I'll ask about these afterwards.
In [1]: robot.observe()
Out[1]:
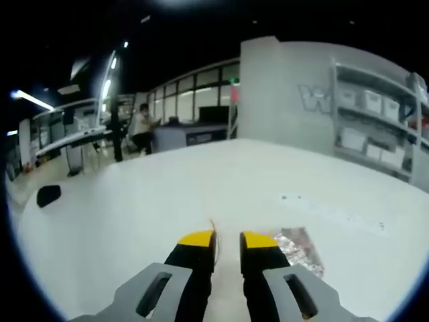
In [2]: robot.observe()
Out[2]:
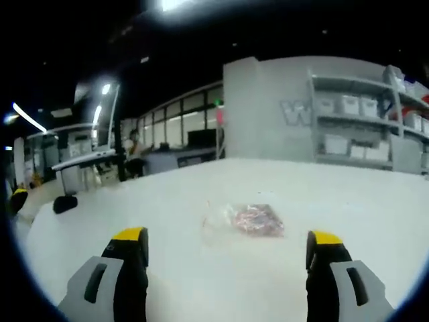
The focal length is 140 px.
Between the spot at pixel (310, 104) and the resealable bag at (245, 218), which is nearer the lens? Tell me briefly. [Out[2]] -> Should be the resealable bag at (245, 218).
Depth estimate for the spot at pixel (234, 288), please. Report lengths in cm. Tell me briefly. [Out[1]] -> I'd estimate 10cm.
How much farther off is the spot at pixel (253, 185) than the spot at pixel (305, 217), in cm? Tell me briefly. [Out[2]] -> It's 21cm farther away.
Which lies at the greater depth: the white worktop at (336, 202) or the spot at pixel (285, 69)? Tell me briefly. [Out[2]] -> The spot at pixel (285, 69) sits farther back.
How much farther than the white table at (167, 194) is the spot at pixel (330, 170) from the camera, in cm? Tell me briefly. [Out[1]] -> That's about 18cm.
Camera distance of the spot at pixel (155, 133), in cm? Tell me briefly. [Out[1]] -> Looks like 229cm.
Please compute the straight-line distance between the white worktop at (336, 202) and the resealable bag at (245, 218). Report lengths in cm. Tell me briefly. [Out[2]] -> That's roughly 24cm.
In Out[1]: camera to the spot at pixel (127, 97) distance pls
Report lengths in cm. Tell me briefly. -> 346cm from the camera.
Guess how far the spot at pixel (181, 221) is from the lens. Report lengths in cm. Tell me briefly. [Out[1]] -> That's 19cm.
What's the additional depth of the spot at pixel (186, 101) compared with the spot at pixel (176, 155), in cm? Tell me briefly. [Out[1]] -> 354cm farther.
